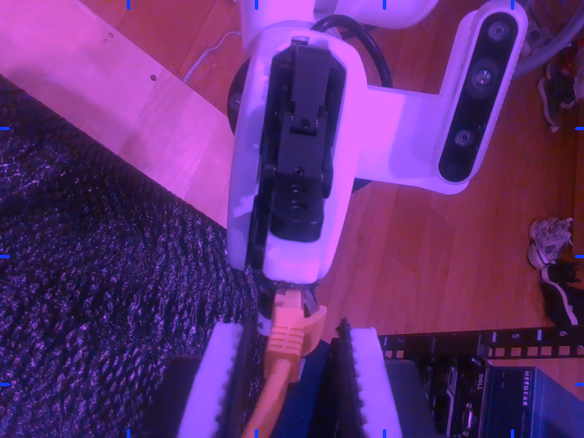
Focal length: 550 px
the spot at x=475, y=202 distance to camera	2.5m.
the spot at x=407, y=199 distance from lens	2.2m.
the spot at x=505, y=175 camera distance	2.8m.
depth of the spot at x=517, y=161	2.9m.
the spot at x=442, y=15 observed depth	2.6m.
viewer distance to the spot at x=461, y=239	2.4m.
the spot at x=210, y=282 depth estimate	0.5m.
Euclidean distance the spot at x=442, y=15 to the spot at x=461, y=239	1.0m.
